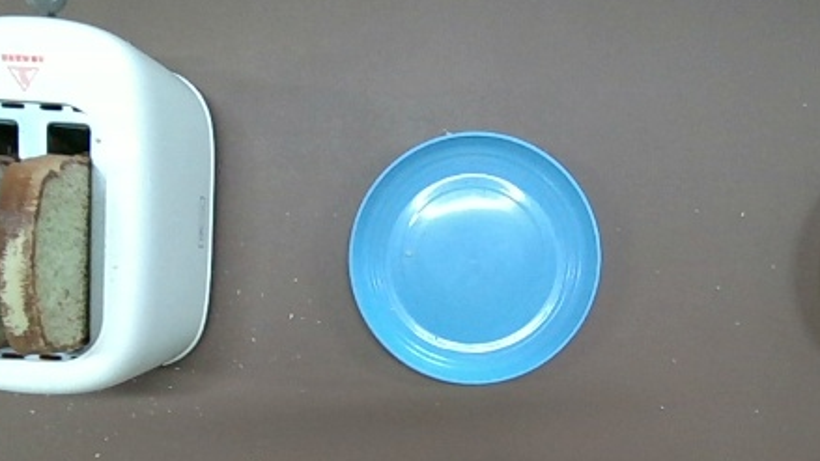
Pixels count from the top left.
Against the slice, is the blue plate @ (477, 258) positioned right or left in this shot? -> right
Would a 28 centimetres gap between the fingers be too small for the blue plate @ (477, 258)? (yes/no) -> no
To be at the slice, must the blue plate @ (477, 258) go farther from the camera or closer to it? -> closer
